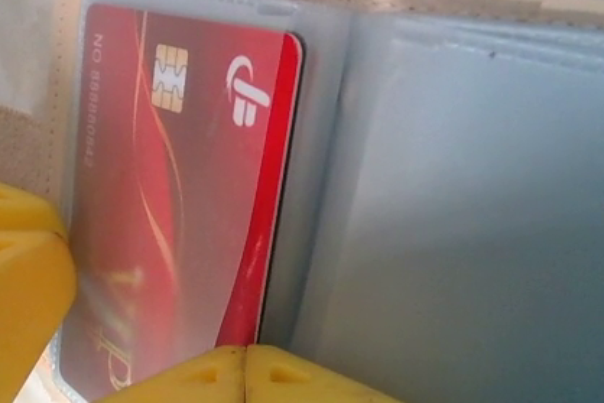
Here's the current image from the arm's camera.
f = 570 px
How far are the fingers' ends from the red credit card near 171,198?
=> 32 millimeters
